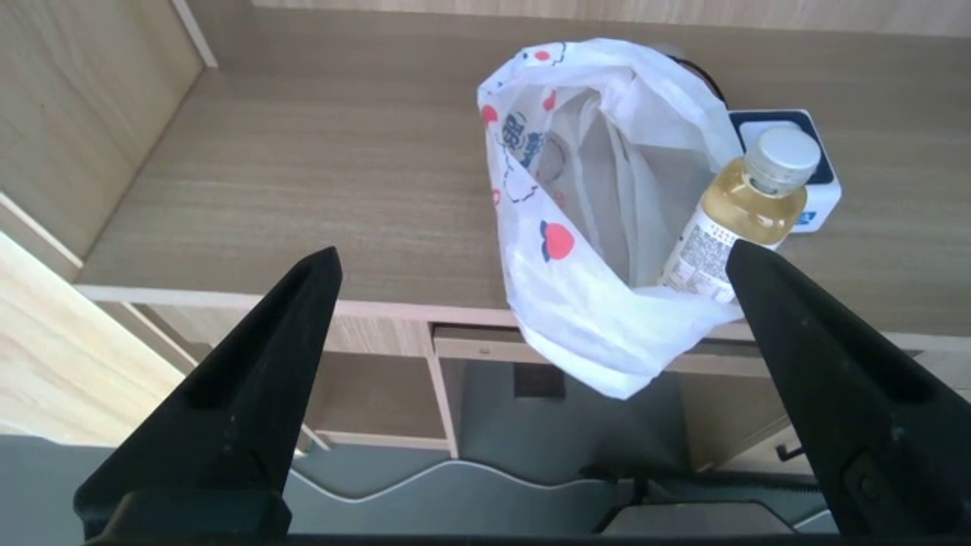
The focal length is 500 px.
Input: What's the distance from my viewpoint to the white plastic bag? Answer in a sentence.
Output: The camera depth at the white plastic bag is 53.0 cm.
